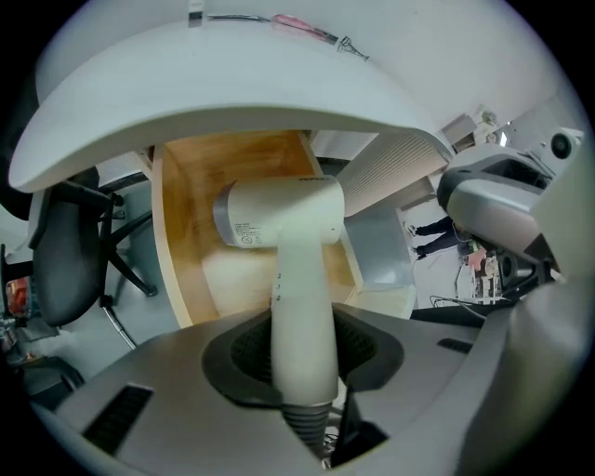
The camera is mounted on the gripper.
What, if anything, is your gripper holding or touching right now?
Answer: A white hair dryer
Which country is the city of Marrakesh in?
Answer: Morocco
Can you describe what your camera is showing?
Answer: A white hair dryer is held in the gripper in front of an open wooden drawer under a white tabletop, with a black office chair off to the left.
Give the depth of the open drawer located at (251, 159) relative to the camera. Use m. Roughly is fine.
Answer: 0.24 m
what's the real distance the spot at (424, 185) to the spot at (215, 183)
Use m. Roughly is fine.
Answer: 1.94 m
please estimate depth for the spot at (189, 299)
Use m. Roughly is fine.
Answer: 0.13 m
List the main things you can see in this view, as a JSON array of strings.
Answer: ["hair dryer", "wooden drawer", "white tabletop", "black office chair", "gripper", "floor", "cables"]
